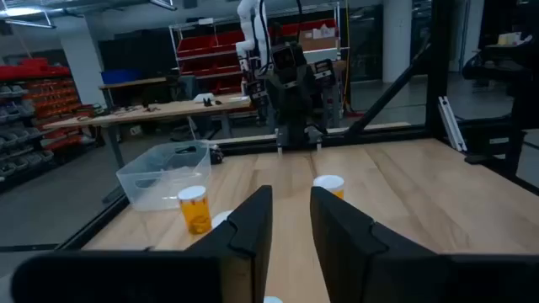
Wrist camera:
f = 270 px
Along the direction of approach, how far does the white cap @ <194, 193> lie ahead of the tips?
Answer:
28.0 cm.
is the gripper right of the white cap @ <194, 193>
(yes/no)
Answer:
Yes.
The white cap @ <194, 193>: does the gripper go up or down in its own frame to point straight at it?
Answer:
Down.
